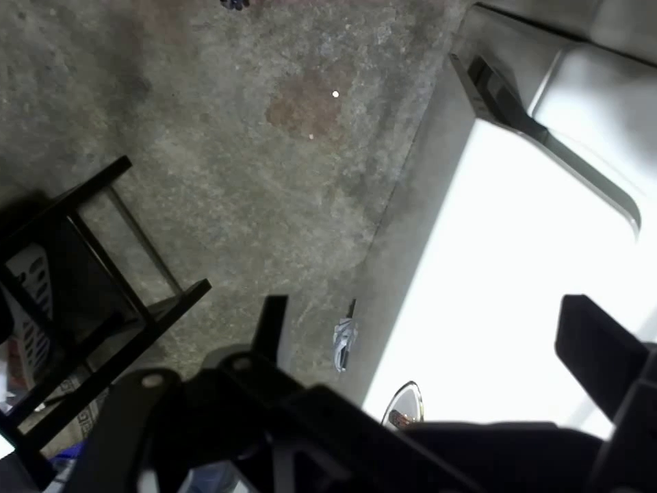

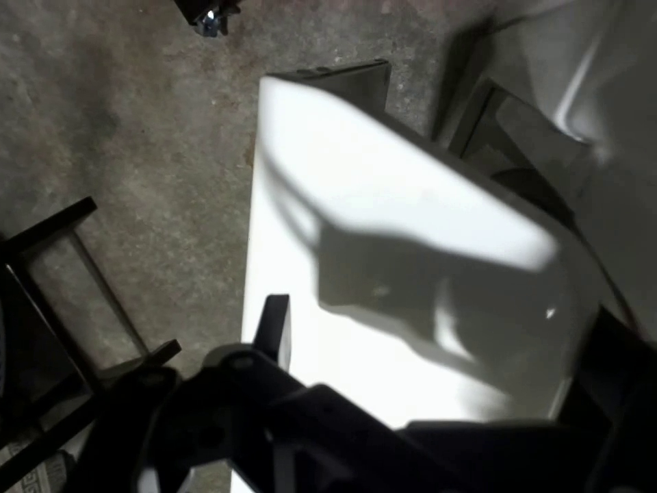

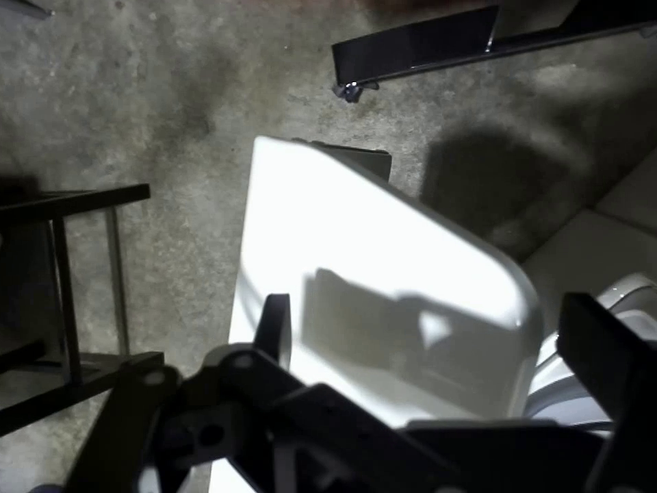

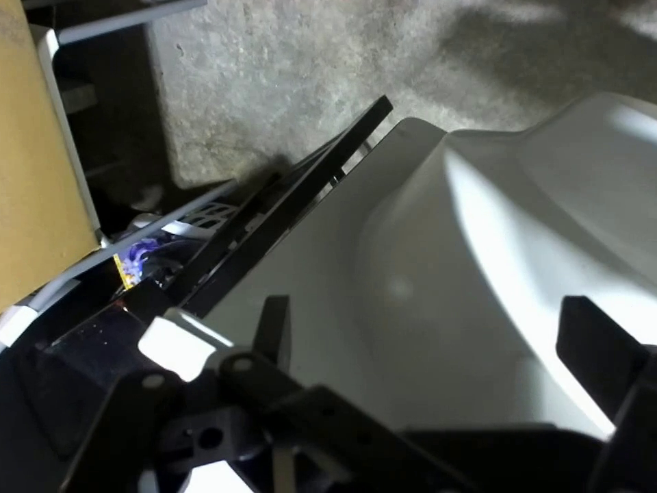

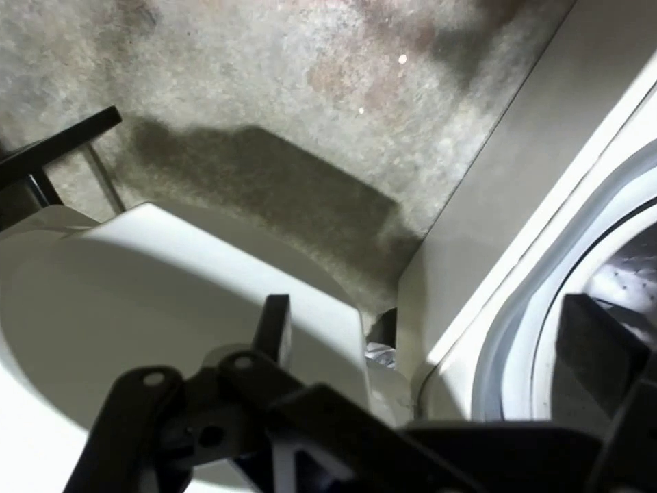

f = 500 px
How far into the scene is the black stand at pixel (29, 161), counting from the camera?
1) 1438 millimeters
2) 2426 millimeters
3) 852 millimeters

3

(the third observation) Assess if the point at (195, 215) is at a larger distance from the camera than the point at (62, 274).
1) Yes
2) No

1

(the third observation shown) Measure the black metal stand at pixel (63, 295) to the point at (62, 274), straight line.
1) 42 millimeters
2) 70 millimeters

1

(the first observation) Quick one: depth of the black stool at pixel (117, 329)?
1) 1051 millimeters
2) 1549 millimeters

2

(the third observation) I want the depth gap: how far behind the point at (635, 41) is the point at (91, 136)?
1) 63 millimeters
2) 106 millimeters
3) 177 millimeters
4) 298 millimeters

4

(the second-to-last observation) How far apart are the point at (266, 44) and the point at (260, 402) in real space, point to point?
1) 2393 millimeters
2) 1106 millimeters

2

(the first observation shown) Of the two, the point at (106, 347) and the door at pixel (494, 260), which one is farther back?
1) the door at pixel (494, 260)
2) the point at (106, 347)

2

